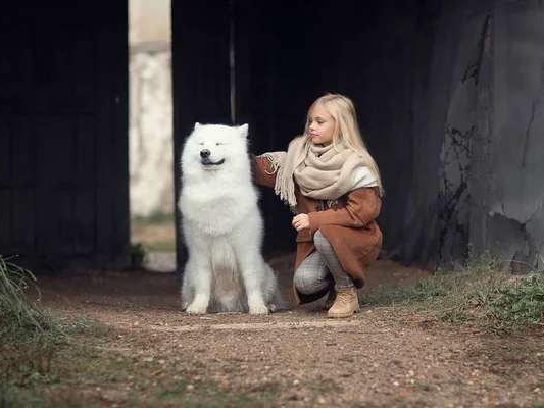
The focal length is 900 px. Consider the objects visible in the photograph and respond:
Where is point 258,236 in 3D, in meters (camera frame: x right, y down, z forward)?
(-0.08, 0.21, 5.77)

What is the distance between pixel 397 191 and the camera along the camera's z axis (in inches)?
332

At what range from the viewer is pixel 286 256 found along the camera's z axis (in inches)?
376

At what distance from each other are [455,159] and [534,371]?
3.10 m

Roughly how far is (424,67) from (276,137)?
2469 mm

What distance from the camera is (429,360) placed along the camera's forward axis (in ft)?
14.3

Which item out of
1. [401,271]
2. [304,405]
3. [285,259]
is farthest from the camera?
[285,259]

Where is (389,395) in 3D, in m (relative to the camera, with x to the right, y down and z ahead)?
(0.50, 0.81, 3.81)

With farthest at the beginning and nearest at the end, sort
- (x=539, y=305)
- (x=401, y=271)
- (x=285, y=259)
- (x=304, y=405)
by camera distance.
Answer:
(x=285, y=259) → (x=401, y=271) → (x=539, y=305) → (x=304, y=405)

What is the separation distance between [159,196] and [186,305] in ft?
36.1

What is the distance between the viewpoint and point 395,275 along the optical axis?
7.68m

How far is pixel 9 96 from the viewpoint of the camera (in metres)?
9.52

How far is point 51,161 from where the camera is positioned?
9.63 metres

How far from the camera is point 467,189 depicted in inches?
274

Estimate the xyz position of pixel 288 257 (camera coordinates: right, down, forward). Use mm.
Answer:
(171, 560, 9445)

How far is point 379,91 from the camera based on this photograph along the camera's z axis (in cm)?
875

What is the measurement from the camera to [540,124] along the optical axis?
19.2 feet

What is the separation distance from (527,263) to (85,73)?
5.46m

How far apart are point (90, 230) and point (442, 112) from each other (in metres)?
4.22

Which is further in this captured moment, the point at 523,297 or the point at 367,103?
the point at 367,103

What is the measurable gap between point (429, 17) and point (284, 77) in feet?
8.34

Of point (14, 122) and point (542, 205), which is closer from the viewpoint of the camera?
point (542, 205)

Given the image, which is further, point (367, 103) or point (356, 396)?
point (367, 103)
